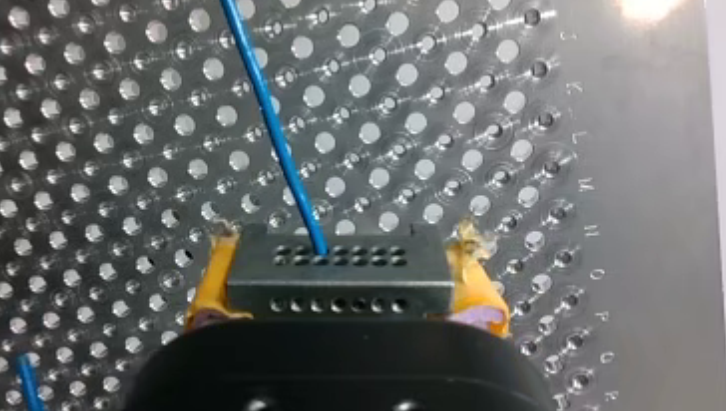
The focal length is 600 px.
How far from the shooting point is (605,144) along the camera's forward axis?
248 mm

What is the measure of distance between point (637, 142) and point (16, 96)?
270 mm

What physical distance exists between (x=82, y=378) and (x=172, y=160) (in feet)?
0.43

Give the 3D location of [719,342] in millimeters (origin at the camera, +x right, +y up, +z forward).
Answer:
(154, -59, 264)

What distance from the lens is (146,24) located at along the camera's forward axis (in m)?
0.26

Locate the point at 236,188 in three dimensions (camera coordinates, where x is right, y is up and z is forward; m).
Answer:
(-0.058, 0.008, 0.270)

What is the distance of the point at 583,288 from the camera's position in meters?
0.27

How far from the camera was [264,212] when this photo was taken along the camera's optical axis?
0.27m

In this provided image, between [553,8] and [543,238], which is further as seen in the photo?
[543,238]

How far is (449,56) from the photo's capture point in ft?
0.80

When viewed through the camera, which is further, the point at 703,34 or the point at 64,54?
the point at 64,54

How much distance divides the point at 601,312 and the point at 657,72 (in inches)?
4.03

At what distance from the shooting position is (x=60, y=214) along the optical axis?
0.28 metres

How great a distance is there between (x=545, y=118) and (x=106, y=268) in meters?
0.21

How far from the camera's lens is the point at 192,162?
269 millimetres

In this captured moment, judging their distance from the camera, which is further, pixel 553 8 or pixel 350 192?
pixel 350 192

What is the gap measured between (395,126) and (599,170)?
8.5 cm

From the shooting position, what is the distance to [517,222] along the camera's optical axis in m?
0.26

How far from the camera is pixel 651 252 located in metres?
0.26

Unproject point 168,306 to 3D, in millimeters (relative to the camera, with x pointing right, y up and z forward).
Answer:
(-96, -50, 289)

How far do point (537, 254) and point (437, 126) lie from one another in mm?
71
